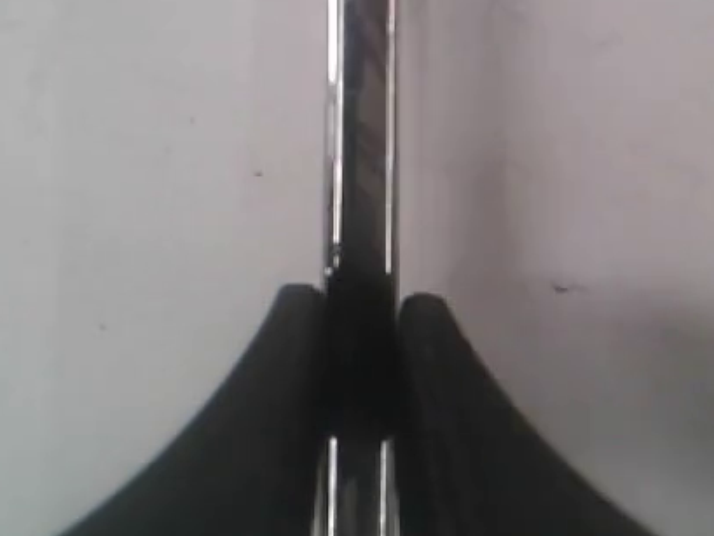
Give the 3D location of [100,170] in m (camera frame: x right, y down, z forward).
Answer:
(-0.041, -0.016, 0.138)

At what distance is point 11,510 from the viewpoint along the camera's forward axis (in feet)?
0.490

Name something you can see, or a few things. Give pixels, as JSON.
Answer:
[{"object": "steel utensil", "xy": [363, 54]}]

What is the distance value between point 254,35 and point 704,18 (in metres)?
0.074

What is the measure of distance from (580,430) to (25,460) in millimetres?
93

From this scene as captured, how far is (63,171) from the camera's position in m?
0.138

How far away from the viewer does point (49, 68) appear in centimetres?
13.5

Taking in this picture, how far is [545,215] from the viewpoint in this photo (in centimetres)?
14.5

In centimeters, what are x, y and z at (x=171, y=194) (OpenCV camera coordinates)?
(-3.0, -1.2, 14.0)

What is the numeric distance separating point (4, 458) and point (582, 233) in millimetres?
103

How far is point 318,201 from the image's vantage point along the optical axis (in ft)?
0.465

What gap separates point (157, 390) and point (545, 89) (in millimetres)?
81

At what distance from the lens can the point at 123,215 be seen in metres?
0.140

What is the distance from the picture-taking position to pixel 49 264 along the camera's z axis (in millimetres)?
141

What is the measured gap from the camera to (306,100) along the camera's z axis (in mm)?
138
